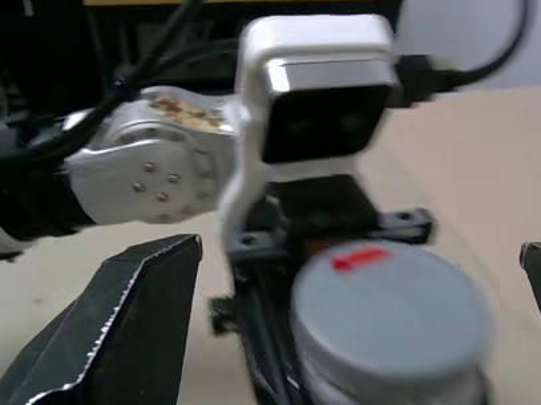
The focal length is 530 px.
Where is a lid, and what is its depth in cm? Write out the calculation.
Pixel: (390, 322)
Endpoints: (293, 315), (490, 325)
Size in pixels = sqrt((490 - 293)**2 + (325 - 315)**2) = 197 px
Physical size ~ 4.3 cm
Depth = focal length * physical size / size in pixels = 530 * 4.3 / 197 = 11.6 cm
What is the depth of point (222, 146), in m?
0.24
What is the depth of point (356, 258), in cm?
13.8
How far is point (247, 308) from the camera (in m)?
0.17
